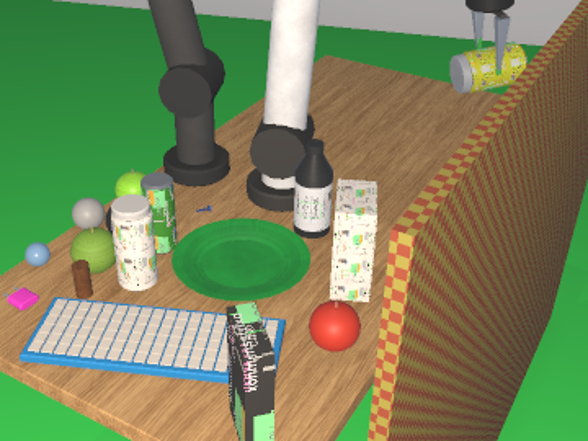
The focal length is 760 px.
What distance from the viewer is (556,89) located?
1015mm

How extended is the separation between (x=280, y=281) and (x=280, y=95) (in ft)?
1.06

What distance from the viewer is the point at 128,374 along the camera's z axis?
1055mm

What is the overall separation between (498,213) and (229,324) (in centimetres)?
34.5

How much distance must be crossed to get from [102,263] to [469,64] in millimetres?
667

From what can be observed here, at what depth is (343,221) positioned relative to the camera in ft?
3.67

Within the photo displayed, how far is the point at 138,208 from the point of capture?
3.721 feet

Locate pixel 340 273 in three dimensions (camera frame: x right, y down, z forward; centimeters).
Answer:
(7.1, 8.1, 117.1)

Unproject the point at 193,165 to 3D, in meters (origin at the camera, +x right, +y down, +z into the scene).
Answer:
(-0.194, -0.106, 1.471)

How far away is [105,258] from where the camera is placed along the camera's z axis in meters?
1.21

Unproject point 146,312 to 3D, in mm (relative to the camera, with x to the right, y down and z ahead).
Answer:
(-220, 137, 1138)

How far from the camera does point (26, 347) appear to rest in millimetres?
1075

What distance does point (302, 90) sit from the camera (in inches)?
51.46

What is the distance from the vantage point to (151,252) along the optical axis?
117.6cm

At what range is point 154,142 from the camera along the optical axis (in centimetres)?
290.7
